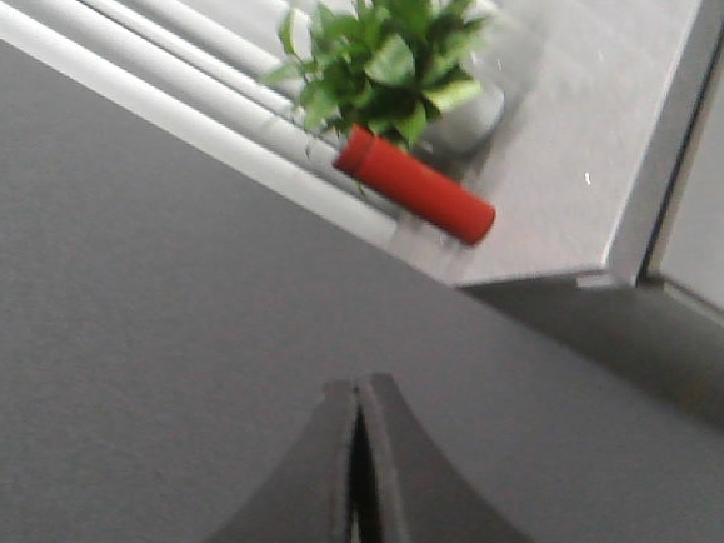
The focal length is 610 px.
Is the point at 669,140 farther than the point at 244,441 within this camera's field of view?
Yes

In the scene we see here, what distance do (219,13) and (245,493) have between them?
1212 mm

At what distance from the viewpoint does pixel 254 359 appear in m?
0.403

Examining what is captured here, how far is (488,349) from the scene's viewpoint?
1.698 ft

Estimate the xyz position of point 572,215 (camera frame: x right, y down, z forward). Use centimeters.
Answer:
(20.9, -5.5, 61.0)

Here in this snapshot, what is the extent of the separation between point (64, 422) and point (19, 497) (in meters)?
0.042

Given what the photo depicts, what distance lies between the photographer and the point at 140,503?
31.0cm

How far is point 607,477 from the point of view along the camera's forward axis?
1.547ft

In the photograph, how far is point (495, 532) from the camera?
68mm

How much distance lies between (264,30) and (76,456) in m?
1.172

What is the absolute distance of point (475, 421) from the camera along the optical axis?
457 mm

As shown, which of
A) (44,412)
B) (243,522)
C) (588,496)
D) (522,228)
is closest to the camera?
(243,522)

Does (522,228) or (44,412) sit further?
(522,228)

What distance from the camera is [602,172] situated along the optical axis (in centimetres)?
59.9

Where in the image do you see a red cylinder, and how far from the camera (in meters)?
(417, 187), 0.769 meters

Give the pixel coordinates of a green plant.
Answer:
[393,49]

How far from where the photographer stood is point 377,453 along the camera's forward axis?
87 mm

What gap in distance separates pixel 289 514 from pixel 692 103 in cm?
61.8

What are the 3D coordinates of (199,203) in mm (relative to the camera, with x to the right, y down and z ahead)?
(-128, -54, 479)
